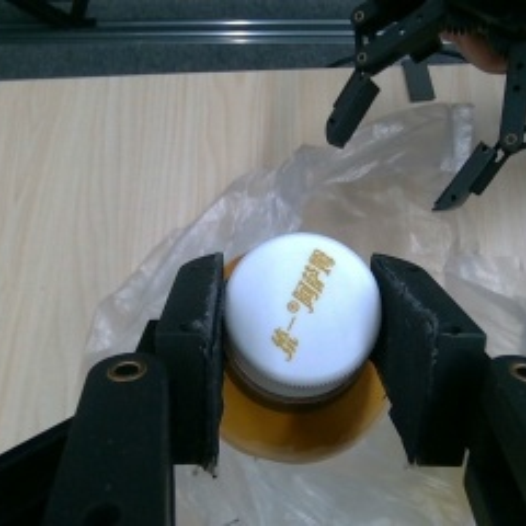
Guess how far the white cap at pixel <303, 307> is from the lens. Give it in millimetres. 88 millimetres.
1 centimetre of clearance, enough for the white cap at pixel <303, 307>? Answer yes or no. No.
